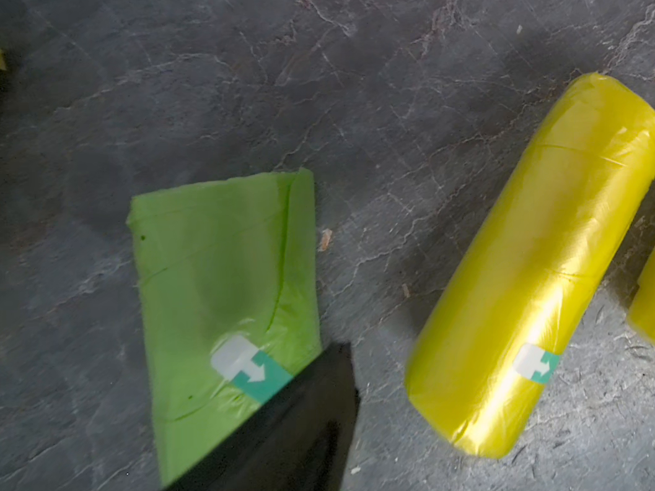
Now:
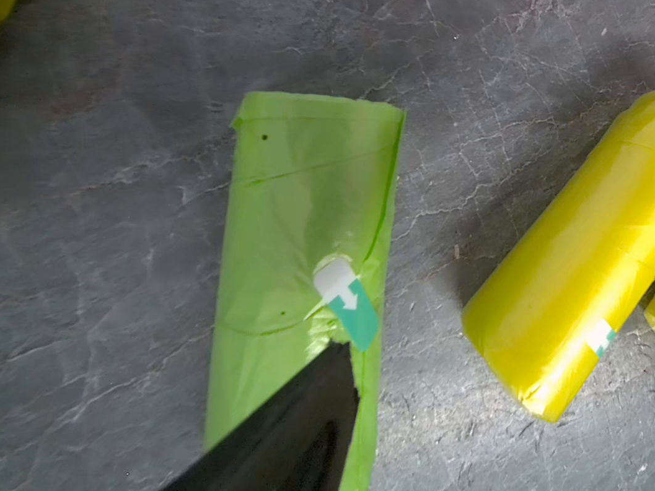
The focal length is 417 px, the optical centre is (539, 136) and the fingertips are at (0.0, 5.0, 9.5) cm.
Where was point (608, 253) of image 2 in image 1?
[532, 274]
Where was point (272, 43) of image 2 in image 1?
[187, 136]
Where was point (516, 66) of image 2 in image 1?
[429, 92]
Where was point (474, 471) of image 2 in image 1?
out of view
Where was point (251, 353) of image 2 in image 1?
[171, 438]
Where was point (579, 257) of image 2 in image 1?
[501, 283]
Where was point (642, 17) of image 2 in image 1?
[560, 0]
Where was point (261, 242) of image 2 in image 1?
[161, 334]
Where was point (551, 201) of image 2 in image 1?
[482, 224]
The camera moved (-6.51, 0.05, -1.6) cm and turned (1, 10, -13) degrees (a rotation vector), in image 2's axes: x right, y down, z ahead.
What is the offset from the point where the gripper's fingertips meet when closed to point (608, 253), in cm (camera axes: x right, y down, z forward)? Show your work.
In image 1: (532, 274)
Lens distortion: small
With the camera's turn undone = (532, 274) rotated by (-1, -10, 13) degrees = (426, 272)
Shift in x = 426 − 608 = -182 px
Pixels from centre = 426 − 539 = -113 px
Depth = (focal length × move right − pixels from centre × move ahead) / shift = (417 × (-6.51) − (-113) × (-1.6)) / (-182) = (-2714.67 − 180.8) / (-182) = -2895.47 / (-182) = 15.9 cm
Right of the camera ≈ 2.7 cm
Down from the camera ≈ 4.2 cm
From the fingertips = (right, down, depth) − fingertips = (2.7, 4.2, 15.9) − (0.0, 5.0, 9.5) = (2.7, -0.8, 6.4) cm
Between the fingers? no
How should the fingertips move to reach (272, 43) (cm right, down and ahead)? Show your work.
In image 1: (187, 136)
Lens distortion: small
With the camera's turn undone = (187, 136) rotated by (-1, -10, 13) degrees = (51, 40)
Shift in x = 51 − 272 = -221 px
Pixels from centre = 51 − 539 = -488 px
Depth = (focal length × move right − pixels from centre × move ahead) / shift = (417 × (-6.51) − (-488) × (-1.6)) / (-221) = (-2714.67 − 780.8) / (-221) = -3495.47 / (-221) = 15.8 cm
Right of the camera ≈ -10.1 cm
Down from the camera ≈ -3.3 cm
From the fingertips = (right, down, depth) − fingertips = (-10.1, -3.3, 15.8) − (0.0, 5.0, 9.5) = (-10.1, -8.3, 6.3) cm
Between the fingers? no
